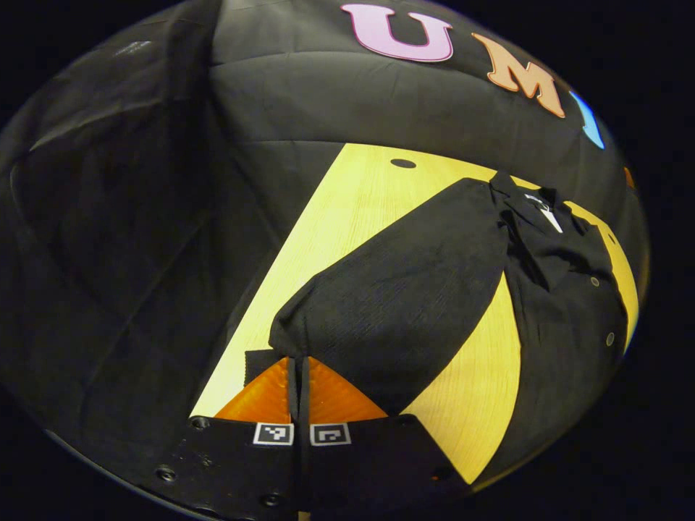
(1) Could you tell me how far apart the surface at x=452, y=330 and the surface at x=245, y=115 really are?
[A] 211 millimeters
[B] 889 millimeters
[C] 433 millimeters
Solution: [B]
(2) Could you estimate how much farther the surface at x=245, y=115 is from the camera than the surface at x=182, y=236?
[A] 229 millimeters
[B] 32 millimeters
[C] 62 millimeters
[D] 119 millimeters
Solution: [D]
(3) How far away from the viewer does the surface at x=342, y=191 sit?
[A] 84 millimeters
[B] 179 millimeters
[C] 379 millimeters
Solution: [C]
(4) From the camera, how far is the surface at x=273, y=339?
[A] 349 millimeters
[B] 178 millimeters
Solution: [B]
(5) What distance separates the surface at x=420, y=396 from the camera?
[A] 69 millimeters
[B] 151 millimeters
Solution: [B]
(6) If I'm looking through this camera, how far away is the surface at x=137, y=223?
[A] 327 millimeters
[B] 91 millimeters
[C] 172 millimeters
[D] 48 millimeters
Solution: [A]
